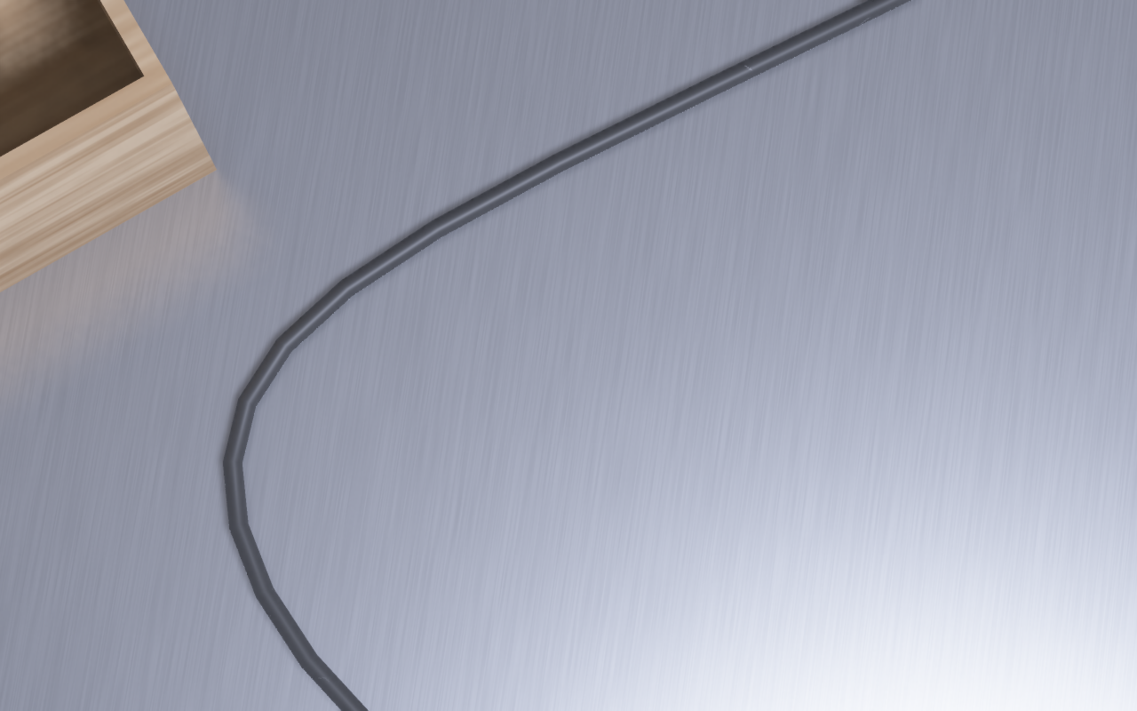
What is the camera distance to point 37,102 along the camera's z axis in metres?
0.777

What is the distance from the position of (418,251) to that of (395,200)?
0.056 feet

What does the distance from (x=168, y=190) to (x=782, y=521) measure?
0.192 meters

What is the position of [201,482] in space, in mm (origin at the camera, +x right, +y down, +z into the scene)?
(-101, 35, 761)

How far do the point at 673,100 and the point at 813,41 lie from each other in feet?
0.140

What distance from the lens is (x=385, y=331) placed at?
76.8cm

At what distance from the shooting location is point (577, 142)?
77.4cm

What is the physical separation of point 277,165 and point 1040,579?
239mm

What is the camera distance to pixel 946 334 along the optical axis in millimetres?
768

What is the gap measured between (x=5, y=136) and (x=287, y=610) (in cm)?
15.5

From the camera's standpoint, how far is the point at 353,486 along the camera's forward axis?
76.1 centimetres

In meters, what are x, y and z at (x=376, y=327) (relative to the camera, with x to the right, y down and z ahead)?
(-0.053, -0.008, 0.769)

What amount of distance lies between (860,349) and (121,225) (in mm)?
208

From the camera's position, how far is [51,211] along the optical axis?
0.730 m

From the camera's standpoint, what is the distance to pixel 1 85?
77.8cm

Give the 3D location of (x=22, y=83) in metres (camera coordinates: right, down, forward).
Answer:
(-0.153, -0.076, 0.778)

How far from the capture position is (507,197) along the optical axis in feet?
2.528

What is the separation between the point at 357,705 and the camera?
0.745m
